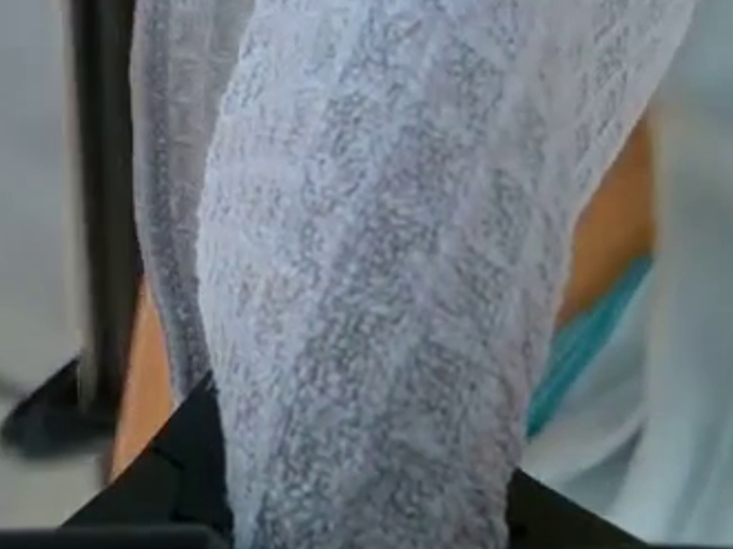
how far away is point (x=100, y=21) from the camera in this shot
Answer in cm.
21.5 cm

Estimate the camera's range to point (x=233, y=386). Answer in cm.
6.3 cm

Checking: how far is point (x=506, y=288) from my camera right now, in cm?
6.6 cm

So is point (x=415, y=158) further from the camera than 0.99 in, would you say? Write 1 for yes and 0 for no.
1

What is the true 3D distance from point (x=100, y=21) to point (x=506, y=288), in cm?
19.5 cm

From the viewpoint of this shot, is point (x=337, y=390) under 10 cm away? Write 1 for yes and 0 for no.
1

